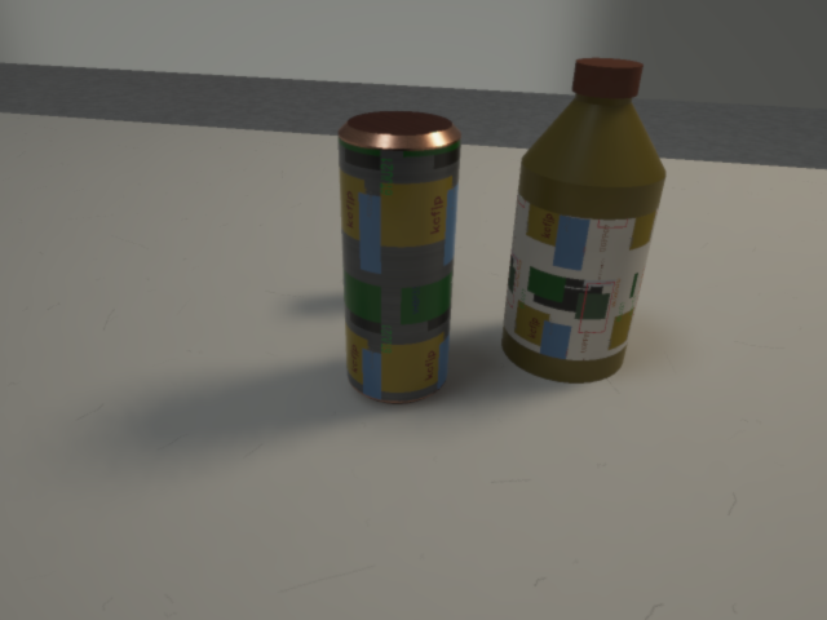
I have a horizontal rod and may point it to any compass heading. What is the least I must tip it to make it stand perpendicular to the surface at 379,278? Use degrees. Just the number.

0

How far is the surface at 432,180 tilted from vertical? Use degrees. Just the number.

0

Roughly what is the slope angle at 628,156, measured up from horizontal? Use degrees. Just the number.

55

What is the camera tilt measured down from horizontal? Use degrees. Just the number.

30

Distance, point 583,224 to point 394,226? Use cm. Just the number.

9.0

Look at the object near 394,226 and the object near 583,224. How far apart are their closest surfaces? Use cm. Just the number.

3.9

